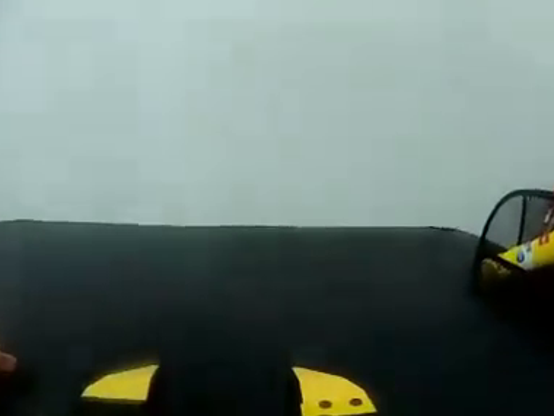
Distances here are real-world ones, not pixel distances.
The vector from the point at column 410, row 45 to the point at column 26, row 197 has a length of 94.7 cm.
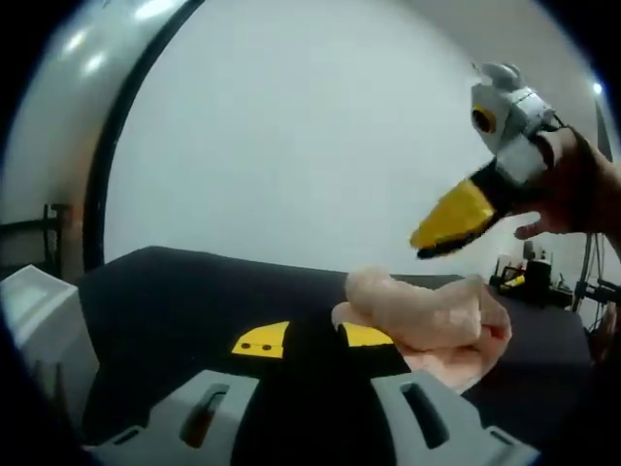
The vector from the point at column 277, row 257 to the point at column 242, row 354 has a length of 46.4 cm.
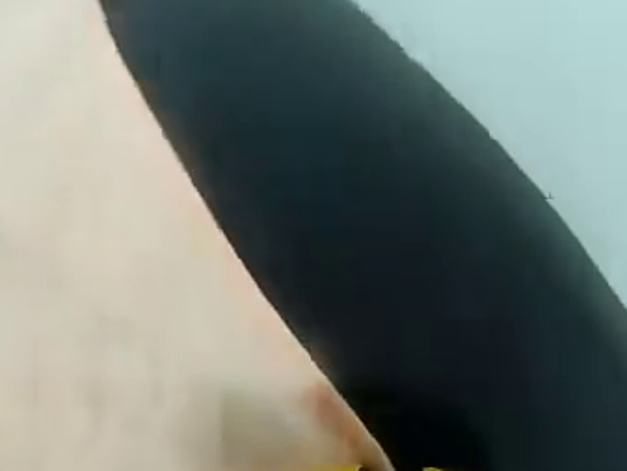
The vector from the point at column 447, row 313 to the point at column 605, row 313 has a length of 17.6 cm.
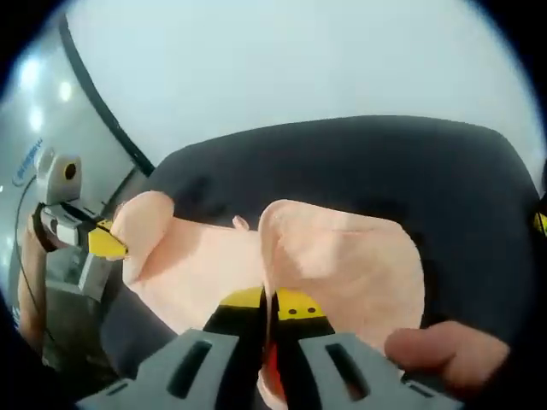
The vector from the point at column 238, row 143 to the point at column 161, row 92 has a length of 33.1 cm.
